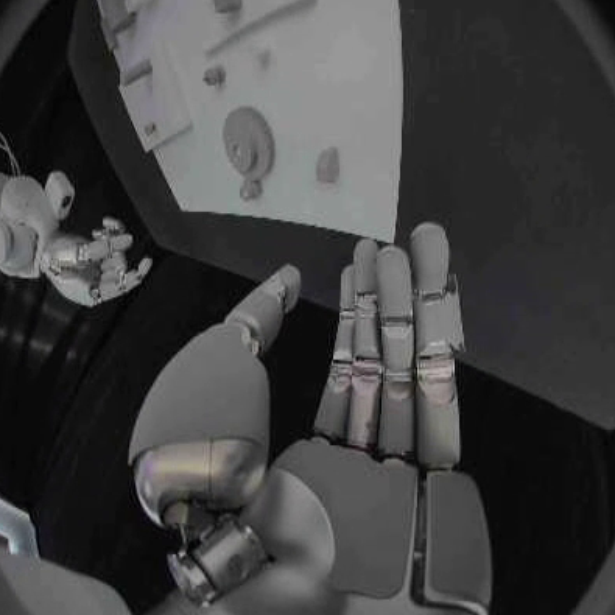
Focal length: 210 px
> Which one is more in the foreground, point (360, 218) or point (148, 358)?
Point (360, 218).
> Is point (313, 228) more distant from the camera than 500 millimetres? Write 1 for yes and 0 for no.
0
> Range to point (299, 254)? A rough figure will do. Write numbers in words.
Two hundred eighty-four millimetres.
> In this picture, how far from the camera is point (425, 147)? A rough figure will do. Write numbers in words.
One hundred twenty-eight millimetres.
